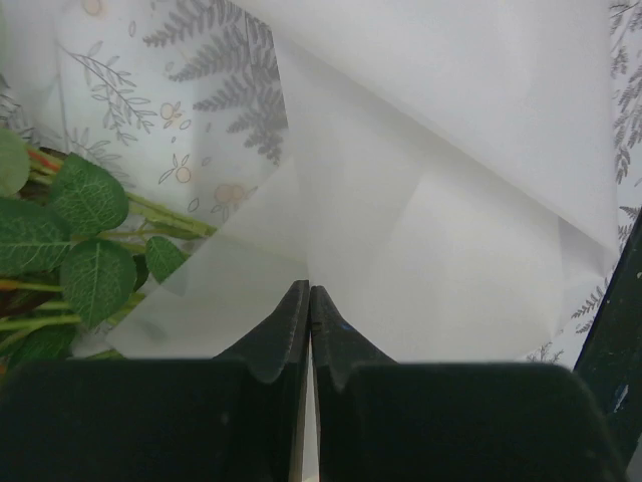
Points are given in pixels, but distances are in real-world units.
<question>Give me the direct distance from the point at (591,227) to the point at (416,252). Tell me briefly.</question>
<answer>About 14.2 centimetres apart.</answer>
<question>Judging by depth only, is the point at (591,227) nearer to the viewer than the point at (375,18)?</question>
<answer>no</answer>
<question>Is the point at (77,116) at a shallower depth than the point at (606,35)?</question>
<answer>yes</answer>
